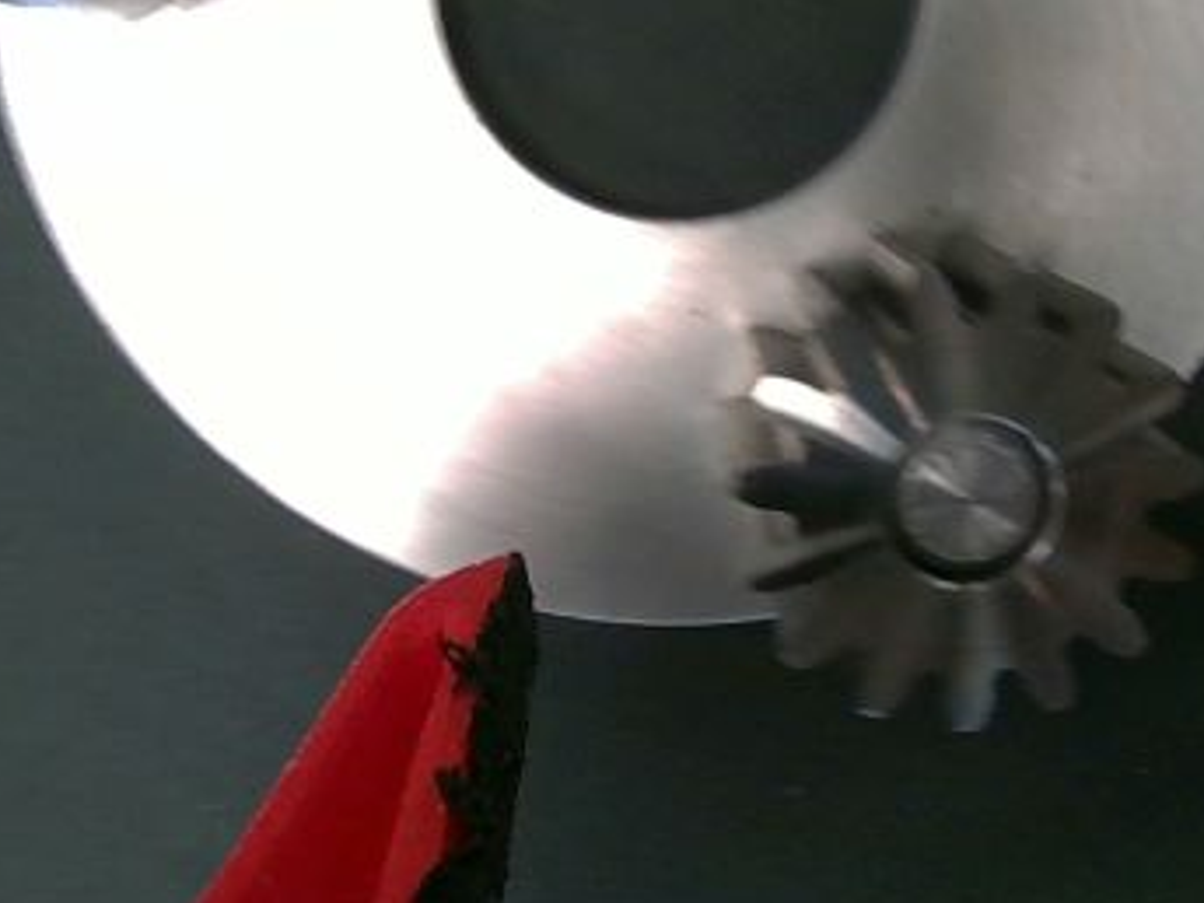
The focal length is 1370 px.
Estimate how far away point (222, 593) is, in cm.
14.7
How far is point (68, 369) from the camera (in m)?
0.143
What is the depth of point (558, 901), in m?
0.154
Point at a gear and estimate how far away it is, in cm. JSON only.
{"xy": [964, 463], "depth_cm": 11.3}
